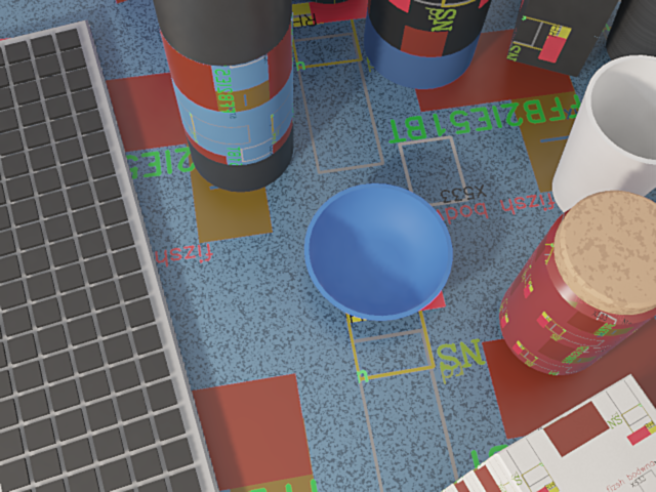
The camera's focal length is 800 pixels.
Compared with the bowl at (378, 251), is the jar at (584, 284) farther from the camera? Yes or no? No
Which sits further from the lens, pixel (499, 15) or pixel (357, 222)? Pixel (499, 15) is the more distant one.
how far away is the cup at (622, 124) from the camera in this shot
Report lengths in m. The camera is 0.551 m from the cup at (622, 124).
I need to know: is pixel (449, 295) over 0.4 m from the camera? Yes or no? Yes
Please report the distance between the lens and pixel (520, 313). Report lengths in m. Its depth is about 0.489 m.
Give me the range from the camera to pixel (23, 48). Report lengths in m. I'd estimate 0.596 m.
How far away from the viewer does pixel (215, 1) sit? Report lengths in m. It's about 0.395 m away.
